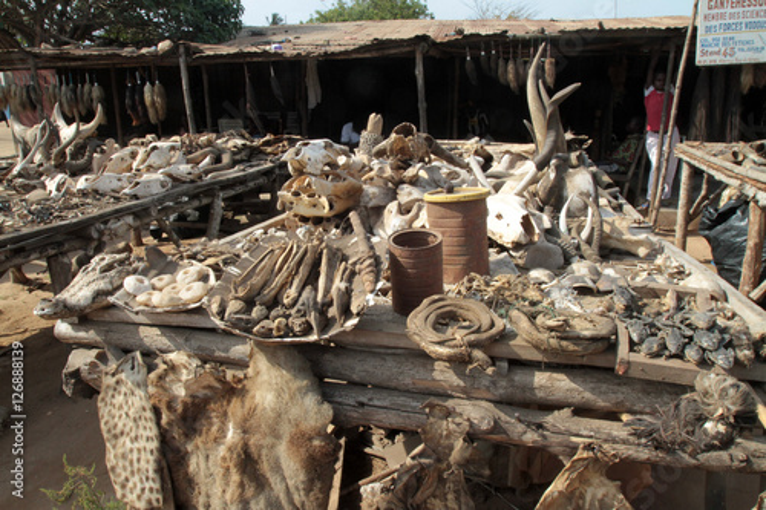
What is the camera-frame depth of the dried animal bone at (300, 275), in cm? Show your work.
Edges: (316, 243), (286, 306)
Physical size across the line of sight ≈ 39.5 cm
Size in the image = √((316 - 286)² + (306 - 243)²) = 70 px
Focal length ≈ 500 px
Depth = focal length × physical size / size in the image = 500 × 39.5 / 70 = 282.1 cm
